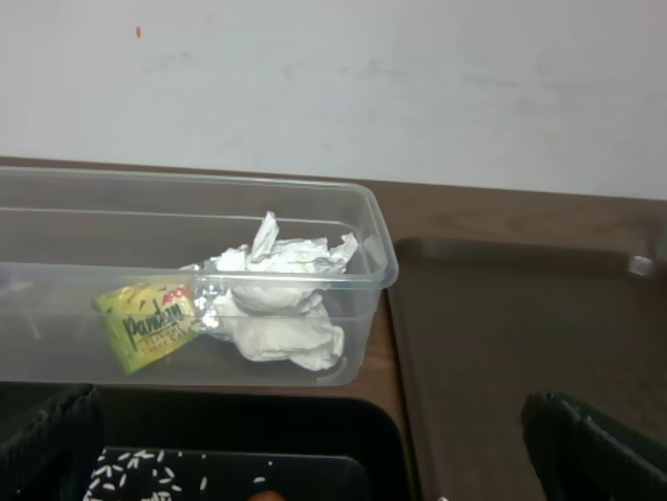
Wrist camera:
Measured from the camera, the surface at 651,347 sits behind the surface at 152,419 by 5.1 in.
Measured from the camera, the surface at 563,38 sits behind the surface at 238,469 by 11.7 in.
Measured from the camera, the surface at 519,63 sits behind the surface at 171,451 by 12.0 in.
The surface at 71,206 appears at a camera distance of 13.6 in.
